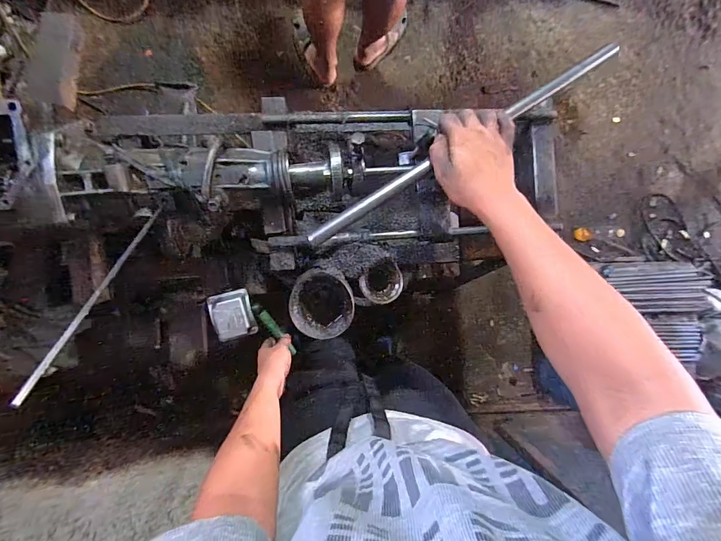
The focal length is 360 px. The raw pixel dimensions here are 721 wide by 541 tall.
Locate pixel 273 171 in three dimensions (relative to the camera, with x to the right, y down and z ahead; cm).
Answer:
(-13.1, -15.1, 55.2)

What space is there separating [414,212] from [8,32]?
149.4 centimetres

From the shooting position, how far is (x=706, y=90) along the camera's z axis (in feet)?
5.08

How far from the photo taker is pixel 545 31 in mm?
1424

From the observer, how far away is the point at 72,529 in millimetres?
867

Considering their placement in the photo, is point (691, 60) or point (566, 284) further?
point (691, 60)

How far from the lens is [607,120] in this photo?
56.49 inches

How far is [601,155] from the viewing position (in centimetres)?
145.3

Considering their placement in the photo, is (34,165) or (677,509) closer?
(677,509)

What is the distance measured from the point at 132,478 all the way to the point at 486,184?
4.124ft

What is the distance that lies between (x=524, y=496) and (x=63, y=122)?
73.6 centimetres

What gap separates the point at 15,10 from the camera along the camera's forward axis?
116.7cm

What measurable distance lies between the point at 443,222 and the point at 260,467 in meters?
0.45

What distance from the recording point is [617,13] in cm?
144.3

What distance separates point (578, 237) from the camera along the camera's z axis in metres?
1.44

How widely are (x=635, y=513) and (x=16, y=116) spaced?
0.75 meters

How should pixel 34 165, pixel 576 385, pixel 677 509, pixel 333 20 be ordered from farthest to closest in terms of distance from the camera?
1. pixel 333 20
2. pixel 34 165
3. pixel 576 385
4. pixel 677 509

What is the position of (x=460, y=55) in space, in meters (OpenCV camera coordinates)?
(0.385, -0.828, 1.384)

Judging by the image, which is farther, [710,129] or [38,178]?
[710,129]

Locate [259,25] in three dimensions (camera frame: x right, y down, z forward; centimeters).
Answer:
(-35.6, -86.9, 128.2)

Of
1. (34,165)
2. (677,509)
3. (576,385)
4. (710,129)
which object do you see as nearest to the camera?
(677,509)

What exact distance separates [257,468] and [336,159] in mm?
420

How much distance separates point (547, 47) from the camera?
4.658 feet
